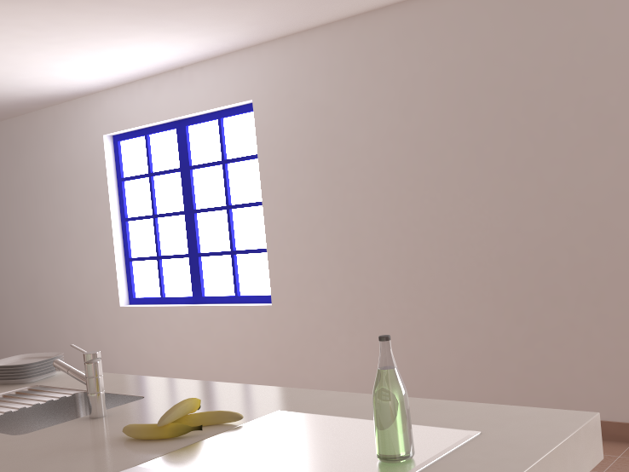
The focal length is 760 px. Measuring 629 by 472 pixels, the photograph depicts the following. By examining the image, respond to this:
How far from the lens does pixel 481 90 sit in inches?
164

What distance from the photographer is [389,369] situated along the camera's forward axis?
1.38 meters

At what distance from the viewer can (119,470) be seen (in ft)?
4.99

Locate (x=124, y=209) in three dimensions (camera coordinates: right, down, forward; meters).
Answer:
(-1.59, -0.23, 6.38)

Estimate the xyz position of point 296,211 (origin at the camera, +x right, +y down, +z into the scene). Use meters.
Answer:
(-0.12, -0.16, 5.06)

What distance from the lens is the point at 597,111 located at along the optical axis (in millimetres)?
3765

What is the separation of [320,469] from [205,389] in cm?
90

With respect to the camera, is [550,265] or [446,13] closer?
[550,265]

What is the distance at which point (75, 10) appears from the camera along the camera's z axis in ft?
13.3

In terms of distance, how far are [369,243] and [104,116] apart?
2812 mm

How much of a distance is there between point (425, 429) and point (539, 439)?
24cm

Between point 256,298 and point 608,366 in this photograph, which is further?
point 256,298

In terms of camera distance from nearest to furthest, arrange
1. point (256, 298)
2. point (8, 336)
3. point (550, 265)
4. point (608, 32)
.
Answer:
point (608, 32) < point (550, 265) < point (256, 298) < point (8, 336)

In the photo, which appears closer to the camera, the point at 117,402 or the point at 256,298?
the point at 117,402

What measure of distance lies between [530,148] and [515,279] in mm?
717

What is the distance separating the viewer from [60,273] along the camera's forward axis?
6.87 m

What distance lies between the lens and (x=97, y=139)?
251 inches

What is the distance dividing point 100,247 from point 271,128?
2.17m

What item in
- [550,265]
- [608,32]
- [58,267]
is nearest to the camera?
[608,32]

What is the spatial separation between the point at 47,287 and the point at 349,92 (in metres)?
3.78

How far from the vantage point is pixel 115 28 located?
4462 mm

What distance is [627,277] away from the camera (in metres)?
3.73

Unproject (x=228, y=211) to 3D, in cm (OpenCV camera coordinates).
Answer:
(-63, -18, 560)
